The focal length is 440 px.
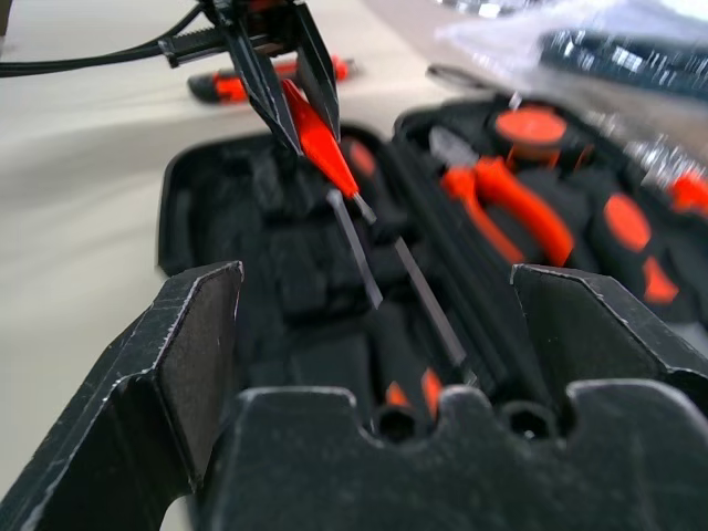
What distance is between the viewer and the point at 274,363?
19.6cm

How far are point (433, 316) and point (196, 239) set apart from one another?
0.134 m

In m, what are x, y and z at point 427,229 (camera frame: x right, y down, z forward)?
(0.042, -0.017, 0.241)

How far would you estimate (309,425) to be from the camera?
5.0 cm

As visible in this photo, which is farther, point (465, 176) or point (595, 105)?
point (595, 105)

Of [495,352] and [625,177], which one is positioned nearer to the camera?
[495,352]

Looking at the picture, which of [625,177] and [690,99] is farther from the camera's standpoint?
[690,99]

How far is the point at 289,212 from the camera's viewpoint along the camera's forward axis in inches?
10.09

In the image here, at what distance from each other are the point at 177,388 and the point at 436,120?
29.4 centimetres

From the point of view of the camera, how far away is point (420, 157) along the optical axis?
0.283 meters

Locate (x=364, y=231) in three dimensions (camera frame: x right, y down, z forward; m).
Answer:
(0.008, -0.016, 0.243)

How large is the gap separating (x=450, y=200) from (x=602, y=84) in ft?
0.763

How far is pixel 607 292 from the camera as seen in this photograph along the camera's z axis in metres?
0.072

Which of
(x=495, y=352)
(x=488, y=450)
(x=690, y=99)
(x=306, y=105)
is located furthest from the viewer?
(x=690, y=99)

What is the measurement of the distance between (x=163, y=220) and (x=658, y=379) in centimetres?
22.5

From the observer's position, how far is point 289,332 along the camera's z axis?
0.209m

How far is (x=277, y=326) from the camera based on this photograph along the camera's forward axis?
0.210 meters

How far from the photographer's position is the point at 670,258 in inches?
9.15

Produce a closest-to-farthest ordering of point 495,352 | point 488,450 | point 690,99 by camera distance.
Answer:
point 488,450 → point 495,352 → point 690,99

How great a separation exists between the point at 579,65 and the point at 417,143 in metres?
0.197

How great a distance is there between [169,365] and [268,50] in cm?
21.8

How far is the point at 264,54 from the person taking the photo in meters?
0.221

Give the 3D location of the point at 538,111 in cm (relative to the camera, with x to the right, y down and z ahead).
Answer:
(13.5, -10.8, 31.5)
